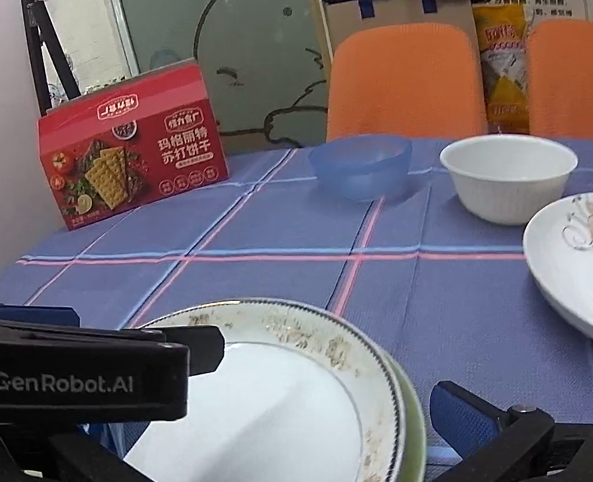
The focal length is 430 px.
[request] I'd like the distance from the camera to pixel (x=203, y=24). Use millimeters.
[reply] 1508 millimeters
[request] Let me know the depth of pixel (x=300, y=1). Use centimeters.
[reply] 135.7 centimeters
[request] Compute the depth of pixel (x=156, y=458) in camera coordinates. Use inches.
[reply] 7.1 inches
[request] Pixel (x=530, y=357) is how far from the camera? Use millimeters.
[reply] 196 millimeters
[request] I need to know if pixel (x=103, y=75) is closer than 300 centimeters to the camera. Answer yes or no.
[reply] Yes
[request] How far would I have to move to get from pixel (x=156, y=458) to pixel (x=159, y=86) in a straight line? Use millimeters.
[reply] 454 millimeters
